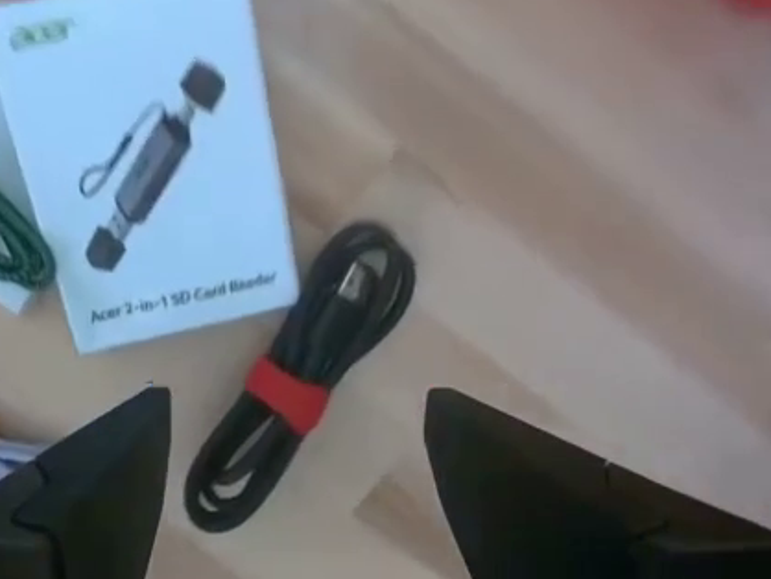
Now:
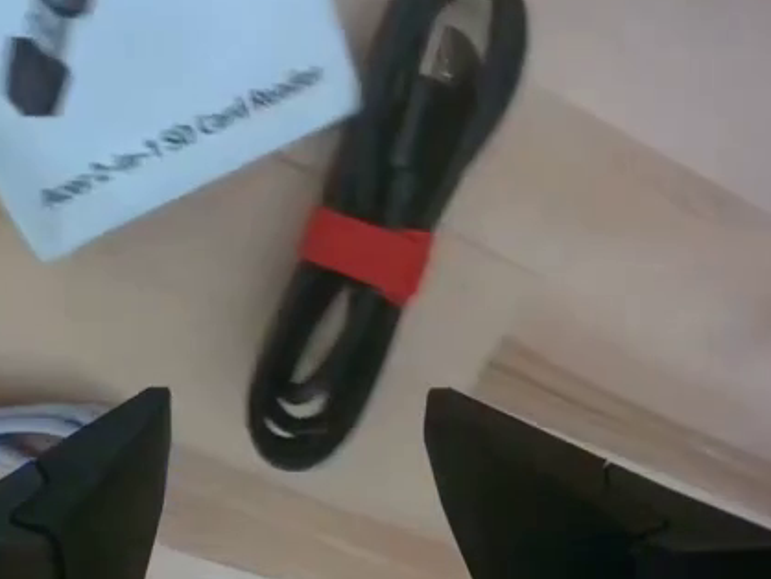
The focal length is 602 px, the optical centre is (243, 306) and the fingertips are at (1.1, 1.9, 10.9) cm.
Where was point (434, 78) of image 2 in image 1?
[343, 296]
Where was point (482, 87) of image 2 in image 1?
[374, 306]
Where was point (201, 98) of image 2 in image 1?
[199, 278]
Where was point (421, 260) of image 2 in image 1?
[321, 407]
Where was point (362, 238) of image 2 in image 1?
[284, 383]
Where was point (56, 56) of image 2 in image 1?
[121, 241]
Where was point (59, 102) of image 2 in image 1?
[117, 265]
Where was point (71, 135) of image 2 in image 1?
[118, 284]
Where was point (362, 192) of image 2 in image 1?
[290, 354]
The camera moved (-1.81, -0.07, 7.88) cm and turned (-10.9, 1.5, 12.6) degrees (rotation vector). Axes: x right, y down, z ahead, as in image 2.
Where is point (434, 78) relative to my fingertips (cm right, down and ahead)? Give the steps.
Match in image 1: (343, 296)
Lens distortion: small
Without the rotation = (343, 296) rotated by (10.9, -1.5, -12.6) degrees = (312, 160)
Disparity in x = 312 - 434 = -122 px
Pixels from centre = 312 - 243 = 69 px
Depth = (focal length * move right - pixels from centre * move ahead) / disparity = (602 * (-1.81) - 69 * 7.88) / (-122) = (-1089.62 - 543.72) / (-122) = -1633.34 / (-122) = 13.4 cm
Right of the camera = (x - centre x) * depth / focal length = (434 - 243) * 13.4 / 602 = 4.3 cm
Down from the camera = (y - centre y) * depth / focal length = (78 - 306) * 13.4 / 602 = -5.1 cm
From the fingertips = (right, down, depth) - fingertips = (4.3, -5.1, 13.4) - (1.1, 1.9, 10.9) = (3.2, -7.0, 2.5) cm
Between the fingers? no
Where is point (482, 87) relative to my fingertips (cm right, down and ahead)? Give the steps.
Match in image 1: (374, 306)
Lens distortion: small
Without the rotation = (374, 306) rotated by (10.9, -1.5, -12.6) degrees = (345, 164)
Disparity in x = 345 - 482 = -137 px
Pixels from centre = 345 - 243 = 102 px
Depth = (focal length * move right - pixels from centre * move ahead) / disparity = (602 * (-1.81) - 102 * 7.88) / (-137) = (-1089.62 - 803.76) / (-137) = -1893.38 / (-137) = 13.8 cm
Right of the camera = (x - centre x) * depth / focal length = (482 - 243) * 13.8 / 602 = 5.5 cm
Down from the camera = (y - centre y) * depth / focal length = (87 - 306) * 13.8 / 602 = -5.0 cm
From the fingertips = (right, down, depth) - fingertips = (5.5, -5.0, 13.8) - (1.1, 1.9, 10.9) = (4.4, -6.9, 2.9) cm
Between the fingers? no
